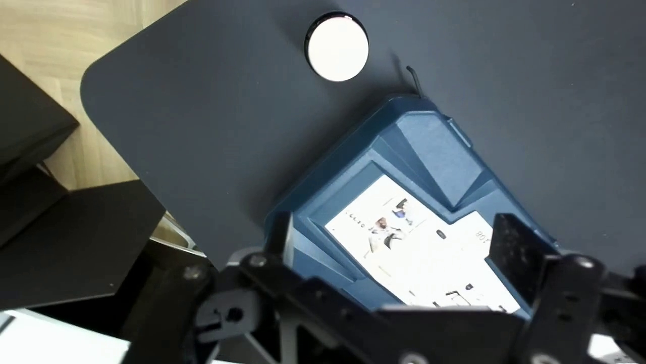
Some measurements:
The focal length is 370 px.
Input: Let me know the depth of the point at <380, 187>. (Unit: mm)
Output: 421 mm
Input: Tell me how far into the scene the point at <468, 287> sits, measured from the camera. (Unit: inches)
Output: 19.3 in
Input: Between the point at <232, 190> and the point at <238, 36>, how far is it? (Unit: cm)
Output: 20.1 cm
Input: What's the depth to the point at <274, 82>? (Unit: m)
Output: 0.456 m
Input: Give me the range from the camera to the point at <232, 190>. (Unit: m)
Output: 0.515 m
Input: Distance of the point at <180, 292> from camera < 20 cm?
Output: yes
